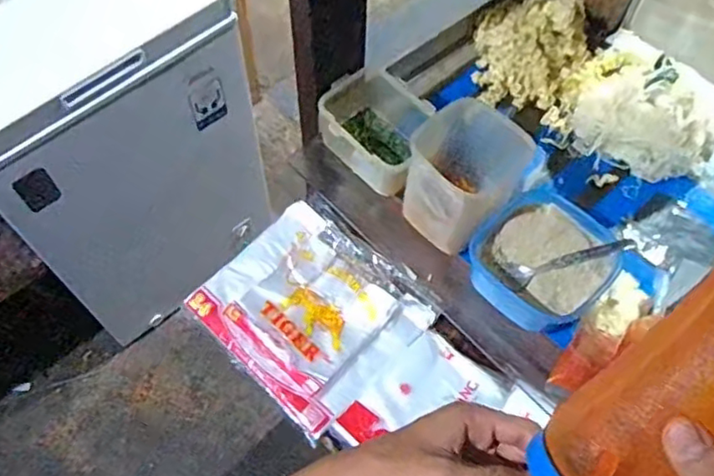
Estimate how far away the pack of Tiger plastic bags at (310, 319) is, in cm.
75.3
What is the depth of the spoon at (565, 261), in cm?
57.5
